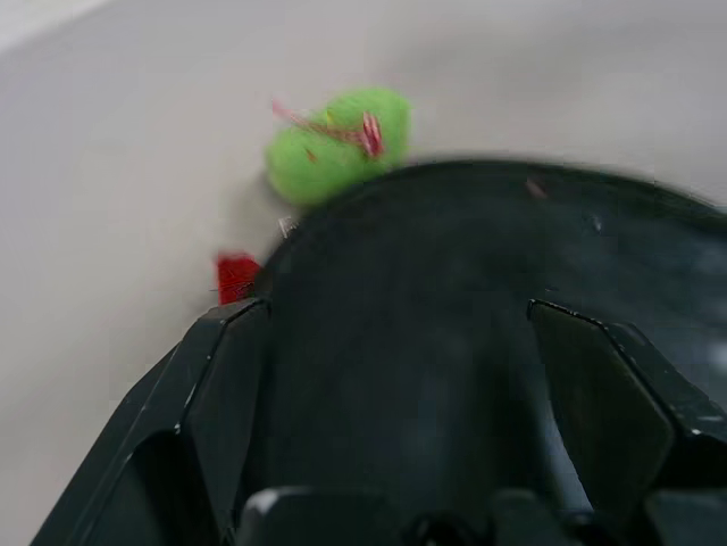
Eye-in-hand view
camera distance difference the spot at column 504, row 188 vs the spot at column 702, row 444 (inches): 4.3
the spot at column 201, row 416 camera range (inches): 2.5
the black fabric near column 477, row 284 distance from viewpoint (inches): 5.4
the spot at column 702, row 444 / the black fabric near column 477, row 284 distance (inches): 3.2
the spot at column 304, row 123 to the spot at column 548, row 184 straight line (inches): 3.9
